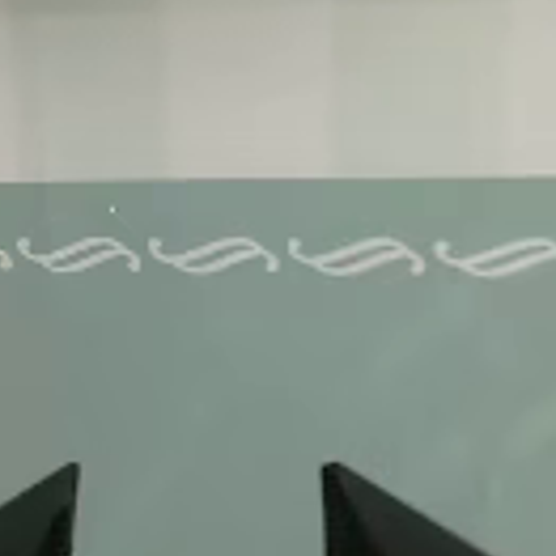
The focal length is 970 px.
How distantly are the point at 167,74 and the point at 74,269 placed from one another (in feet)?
0.188

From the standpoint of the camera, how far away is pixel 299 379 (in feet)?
0.835

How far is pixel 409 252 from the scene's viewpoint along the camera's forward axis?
24.5 centimetres

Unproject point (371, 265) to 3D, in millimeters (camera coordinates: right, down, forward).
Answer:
(23, -3, 247)

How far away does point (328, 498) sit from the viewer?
0.187 meters

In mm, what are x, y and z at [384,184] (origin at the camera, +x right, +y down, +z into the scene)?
(26, -23, 243)

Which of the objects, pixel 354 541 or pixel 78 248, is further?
pixel 78 248

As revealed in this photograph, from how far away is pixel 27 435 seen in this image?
0.879ft

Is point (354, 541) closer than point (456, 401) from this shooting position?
Yes

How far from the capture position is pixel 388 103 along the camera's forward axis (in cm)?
24.0

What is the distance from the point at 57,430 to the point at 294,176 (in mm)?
97

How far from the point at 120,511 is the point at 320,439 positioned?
0.198 ft

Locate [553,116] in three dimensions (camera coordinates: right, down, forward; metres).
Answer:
(0.065, -0.038, 0.238)

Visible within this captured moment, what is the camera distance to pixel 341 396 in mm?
254

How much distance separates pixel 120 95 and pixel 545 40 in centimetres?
10.3

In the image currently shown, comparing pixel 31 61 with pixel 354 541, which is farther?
pixel 31 61

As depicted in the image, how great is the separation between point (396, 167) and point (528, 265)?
4.0 centimetres

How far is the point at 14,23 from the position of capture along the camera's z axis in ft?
0.810

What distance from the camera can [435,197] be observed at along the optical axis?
24.2 centimetres

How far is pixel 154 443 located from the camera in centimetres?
26.3

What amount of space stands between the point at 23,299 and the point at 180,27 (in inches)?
3.30
